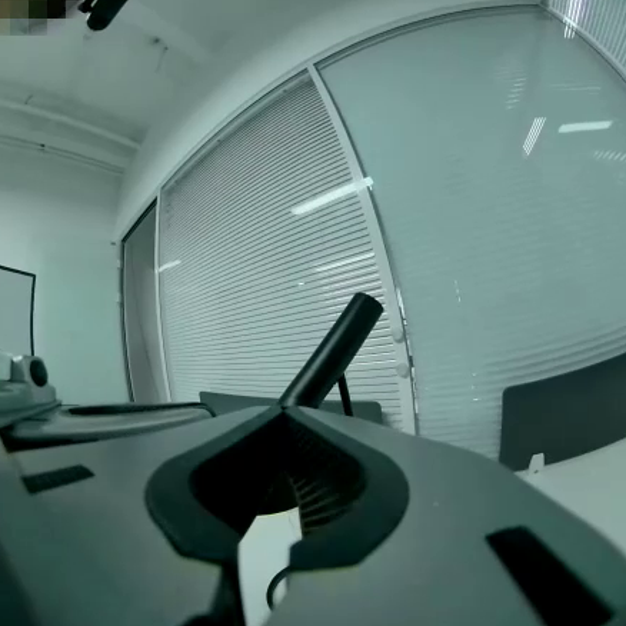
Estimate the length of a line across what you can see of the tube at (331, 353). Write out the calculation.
Physical size ≈ 4.3 cm
Edges: (319, 345), (348, 366)
Size in the image = √((348 − 319)² + (366 − 345)²) = 36 px
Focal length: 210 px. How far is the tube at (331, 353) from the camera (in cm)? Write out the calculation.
Distance = focal length × physical size / size in the image = 210 × 4.3 / 36 = 25.1 cm
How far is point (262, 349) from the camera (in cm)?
78.8
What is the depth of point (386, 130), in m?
0.54
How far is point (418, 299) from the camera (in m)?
0.52
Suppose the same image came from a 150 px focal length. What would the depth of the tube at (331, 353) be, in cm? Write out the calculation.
Distance = focal length × physical size / size in the image = 150 × 4.3 / 36 = 17.9 cm
